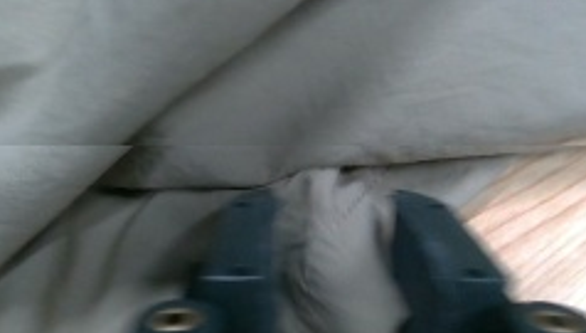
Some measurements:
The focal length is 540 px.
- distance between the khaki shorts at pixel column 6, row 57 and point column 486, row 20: 10 cm
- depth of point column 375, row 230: 10 cm
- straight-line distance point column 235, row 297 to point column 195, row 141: 4 cm
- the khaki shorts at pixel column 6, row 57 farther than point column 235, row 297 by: 3 cm
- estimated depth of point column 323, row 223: 10 cm
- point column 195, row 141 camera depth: 11 cm
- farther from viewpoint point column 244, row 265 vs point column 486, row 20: point column 486, row 20
